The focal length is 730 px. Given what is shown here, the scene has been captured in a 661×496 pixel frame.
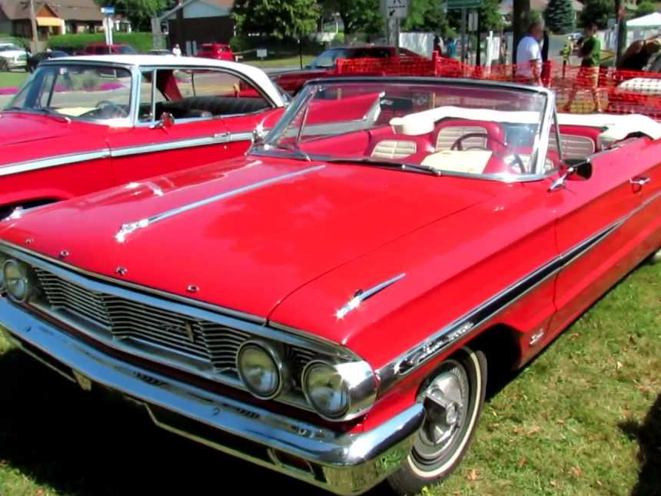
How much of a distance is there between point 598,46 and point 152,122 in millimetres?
10775

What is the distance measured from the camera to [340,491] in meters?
2.25

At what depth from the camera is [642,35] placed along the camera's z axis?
44312mm

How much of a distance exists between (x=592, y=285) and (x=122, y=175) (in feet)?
10.5

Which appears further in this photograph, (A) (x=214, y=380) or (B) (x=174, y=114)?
(B) (x=174, y=114)

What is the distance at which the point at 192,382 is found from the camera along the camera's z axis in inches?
97.6

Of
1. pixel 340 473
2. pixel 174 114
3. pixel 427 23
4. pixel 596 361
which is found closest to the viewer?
pixel 340 473

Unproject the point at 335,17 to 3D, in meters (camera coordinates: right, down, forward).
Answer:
(0.42, -20.18, 64.08)

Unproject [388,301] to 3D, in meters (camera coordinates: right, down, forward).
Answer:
(0.18, 0.17, 2.29)

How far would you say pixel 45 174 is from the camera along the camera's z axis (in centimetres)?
468

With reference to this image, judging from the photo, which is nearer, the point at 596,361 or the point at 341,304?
the point at 341,304

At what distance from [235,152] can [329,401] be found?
12.7 feet

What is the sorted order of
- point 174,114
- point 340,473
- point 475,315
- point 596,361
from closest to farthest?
point 340,473 → point 475,315 → point 596,361 → point 174,114

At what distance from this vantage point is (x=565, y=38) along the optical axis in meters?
50.1

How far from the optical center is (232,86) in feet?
21.5

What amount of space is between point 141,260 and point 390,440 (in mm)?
1046

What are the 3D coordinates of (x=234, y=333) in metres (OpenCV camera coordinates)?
(-0.31, 0.27, 2.33)

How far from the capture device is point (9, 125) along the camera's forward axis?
16.6 ft

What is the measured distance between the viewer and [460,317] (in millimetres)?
2550

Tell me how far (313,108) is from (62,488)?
89.9 inches

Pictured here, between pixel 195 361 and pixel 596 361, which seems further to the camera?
pixel 596 361

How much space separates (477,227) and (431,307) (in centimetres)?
54

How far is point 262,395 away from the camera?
2.29 metres
